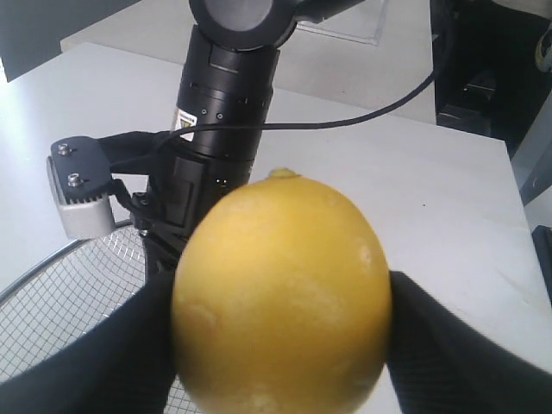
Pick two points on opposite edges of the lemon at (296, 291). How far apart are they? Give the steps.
Actual span ≈ 5.2 cm
Opposite edges: (172, 291), (391, 291)
Span in the image = 391 - 172 = 219 px
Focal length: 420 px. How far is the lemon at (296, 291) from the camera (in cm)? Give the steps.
Depth = focal length * actual span / span in the image = 420 * 5.2 / 219 = 10.0 cm
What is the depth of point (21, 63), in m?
1.02
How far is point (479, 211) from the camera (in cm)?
51.1
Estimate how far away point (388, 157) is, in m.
0.59
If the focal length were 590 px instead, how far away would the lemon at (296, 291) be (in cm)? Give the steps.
Depth = focal length * actual span / span in the image = 590 * 5.2 / 219 = 14.0 cm
